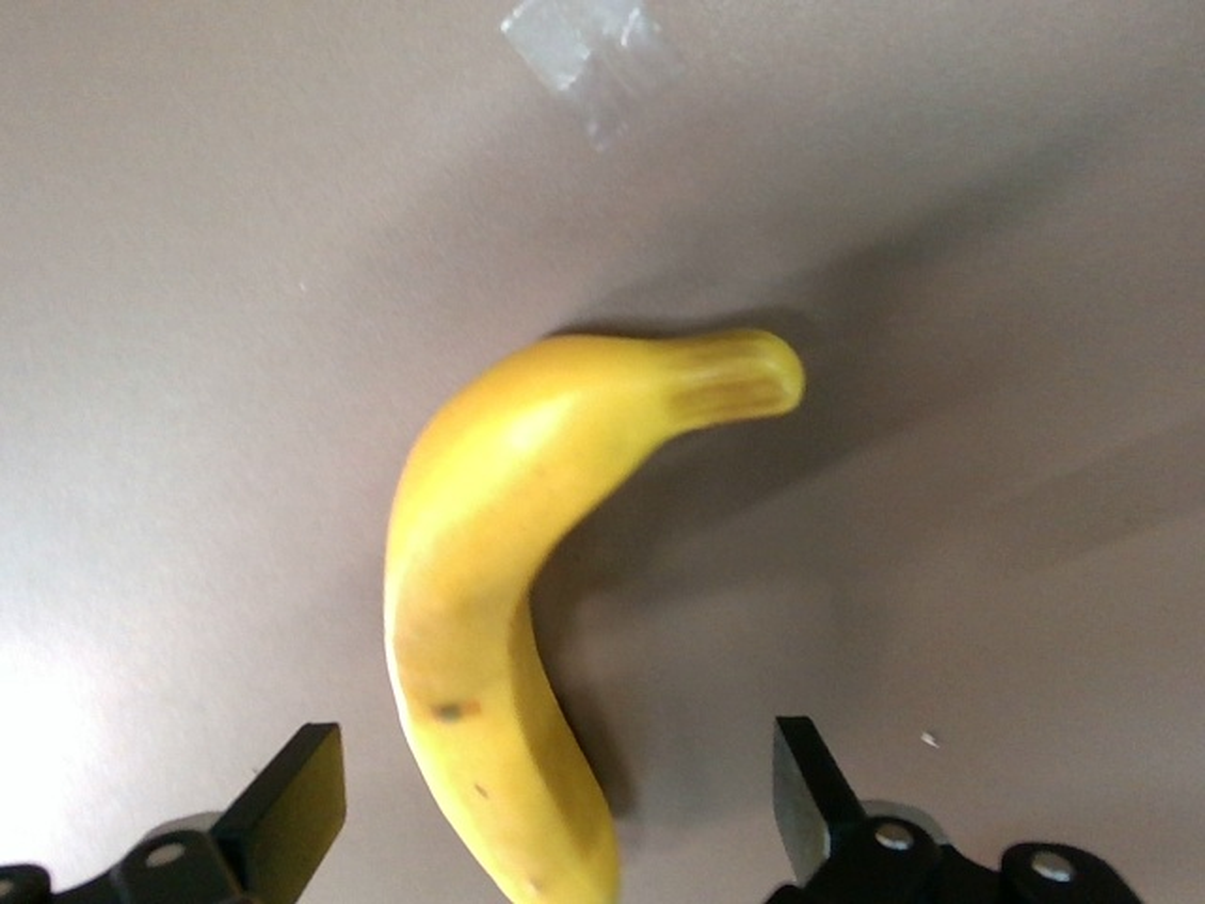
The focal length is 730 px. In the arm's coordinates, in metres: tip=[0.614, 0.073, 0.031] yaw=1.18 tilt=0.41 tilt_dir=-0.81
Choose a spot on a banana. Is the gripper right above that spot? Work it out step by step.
Banana: pixel (518, 624)
Spot straight below the gripper: (595, 624)
Gap right in the image ≈ -0.012 m
Gap up in the image ≈ 0.019 m
Image right, in the arm's axes = (cos(yaw), sin(yaw)) = (cos(1.18), sin(1.18)) = (0.381, 0.925)
Image up, in the arm's axes = (-sin(yaw), cos(yaw)) = (-0.925, 0.381)
Move = gap right × image right + gap up × image up = -0.012 × (0.381, 0.925) + 0.019 × (-0.925, 0.381) = (-0.022, -0.004) m
Goal = tip + move = (0.614, 0.073) + (-0.022, -0.004) = (0.592, 0.069) m
Length of the move = √((-0.022)² + (-0.004)²) = 0.022 m
Lined up (within 0.02 m)? 0.022 ≥ 0.02, so no
